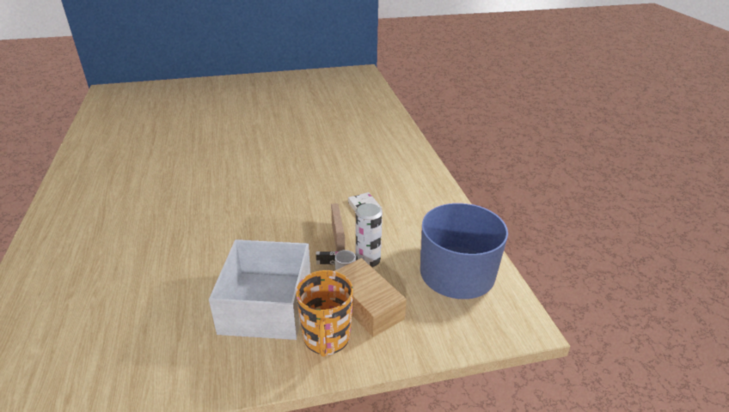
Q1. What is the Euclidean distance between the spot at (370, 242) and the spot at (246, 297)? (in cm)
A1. 26

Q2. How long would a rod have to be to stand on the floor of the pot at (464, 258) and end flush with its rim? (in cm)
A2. 11

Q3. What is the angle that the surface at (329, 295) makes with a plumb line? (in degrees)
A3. 3

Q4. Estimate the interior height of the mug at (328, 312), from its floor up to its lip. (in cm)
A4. 11

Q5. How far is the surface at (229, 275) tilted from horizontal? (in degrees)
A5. 90

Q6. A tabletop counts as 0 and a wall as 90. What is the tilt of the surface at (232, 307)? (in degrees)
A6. 90

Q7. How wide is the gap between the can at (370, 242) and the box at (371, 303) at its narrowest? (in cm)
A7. 3

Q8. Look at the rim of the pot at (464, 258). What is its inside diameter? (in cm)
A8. 16

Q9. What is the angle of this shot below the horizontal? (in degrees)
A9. 35

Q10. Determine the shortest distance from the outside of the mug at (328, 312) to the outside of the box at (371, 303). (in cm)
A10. 2

